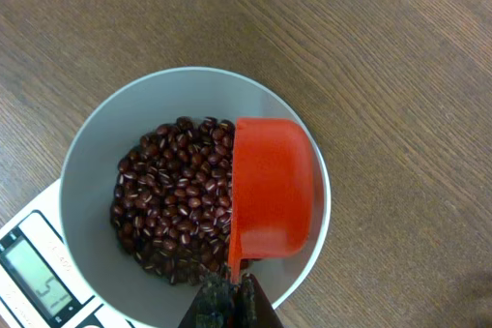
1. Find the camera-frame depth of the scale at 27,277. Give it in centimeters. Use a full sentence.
The scale at 27,277 has a depth from the camera of 19.5 cm.
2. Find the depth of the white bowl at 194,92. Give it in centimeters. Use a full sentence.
The white bowl at 194,92 has a depth from the camera of 16.4 cm.
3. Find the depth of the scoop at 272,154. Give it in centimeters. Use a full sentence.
The scoop at 272,154 has a depth from the camera of 10.8 cm.
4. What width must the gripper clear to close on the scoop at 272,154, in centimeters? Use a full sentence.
From the image, the width of the scoop at 272,154 is estimated at 2.7 cm.
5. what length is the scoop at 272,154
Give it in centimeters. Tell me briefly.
Tip to tip, the scoop at 272,154 measures about 4.9 cm.
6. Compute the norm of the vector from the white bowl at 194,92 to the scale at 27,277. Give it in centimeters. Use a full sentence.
Going straight from the white bowl at 194,92 to the scale at 27,277 covers 15.7 cm.
